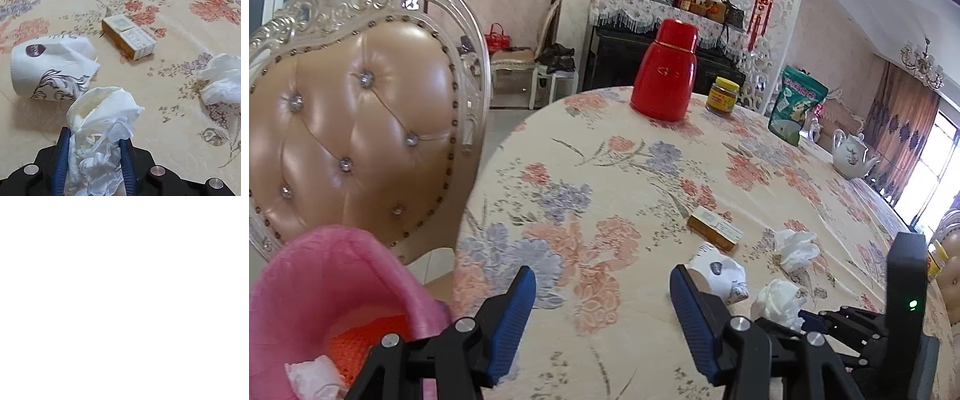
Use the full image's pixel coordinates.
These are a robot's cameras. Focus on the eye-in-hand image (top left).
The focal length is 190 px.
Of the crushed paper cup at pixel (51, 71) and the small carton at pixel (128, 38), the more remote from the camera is the small carton.
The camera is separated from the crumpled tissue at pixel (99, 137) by 10 centimetres.
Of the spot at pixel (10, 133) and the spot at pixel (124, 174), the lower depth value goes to the spot at pixel (124, 174).
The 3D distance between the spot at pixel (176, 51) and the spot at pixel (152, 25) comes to 6 centimetres.
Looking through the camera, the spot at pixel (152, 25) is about 25 centimetres away.
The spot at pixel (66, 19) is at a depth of 24 centimetres.
